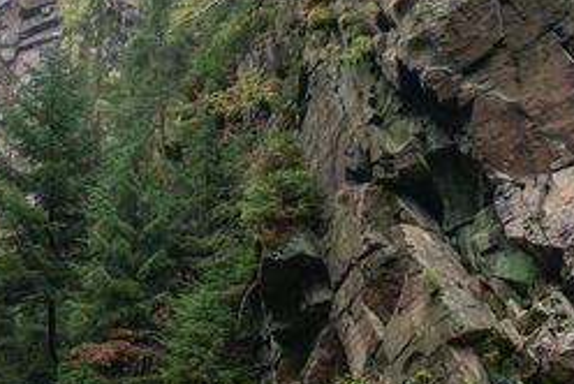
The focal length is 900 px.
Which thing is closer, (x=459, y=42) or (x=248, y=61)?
(x=459, y=42)

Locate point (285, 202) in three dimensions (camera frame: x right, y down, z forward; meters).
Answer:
(-0.06, 0.24, 19.91)

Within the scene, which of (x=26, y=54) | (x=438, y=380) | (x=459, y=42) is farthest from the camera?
(x=26, y=54)

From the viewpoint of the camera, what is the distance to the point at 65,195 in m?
27.1

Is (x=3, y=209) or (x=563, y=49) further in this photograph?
(x=3, y=209)

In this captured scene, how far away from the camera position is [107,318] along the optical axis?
22470 mm

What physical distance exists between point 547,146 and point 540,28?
2331 millimetres

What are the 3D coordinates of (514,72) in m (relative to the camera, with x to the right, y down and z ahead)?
(3.98, -2.08, 17.03)

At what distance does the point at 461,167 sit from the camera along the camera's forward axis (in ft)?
58.3

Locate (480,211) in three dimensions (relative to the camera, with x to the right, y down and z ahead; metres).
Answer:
(3.42, 0.38, 16.93)

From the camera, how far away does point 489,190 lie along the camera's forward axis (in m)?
16.8

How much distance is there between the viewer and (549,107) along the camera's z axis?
54.1 ft

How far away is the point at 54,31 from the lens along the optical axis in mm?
53325

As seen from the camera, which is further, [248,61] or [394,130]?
[248,61]

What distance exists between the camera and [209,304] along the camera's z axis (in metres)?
20.7

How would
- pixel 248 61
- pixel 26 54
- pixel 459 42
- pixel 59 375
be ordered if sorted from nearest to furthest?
1. pixel 459 42
2. pixel 59 375
3. pixel 248 61
4. pixel 26 54

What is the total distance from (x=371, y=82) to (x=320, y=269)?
414 cm

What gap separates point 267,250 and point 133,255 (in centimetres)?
538

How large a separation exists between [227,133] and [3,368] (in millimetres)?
9856

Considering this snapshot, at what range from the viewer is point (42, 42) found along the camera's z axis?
53.1 m

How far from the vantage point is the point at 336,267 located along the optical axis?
721 inches

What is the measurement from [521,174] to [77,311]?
11.7m

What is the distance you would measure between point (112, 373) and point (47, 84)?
34.1 feet
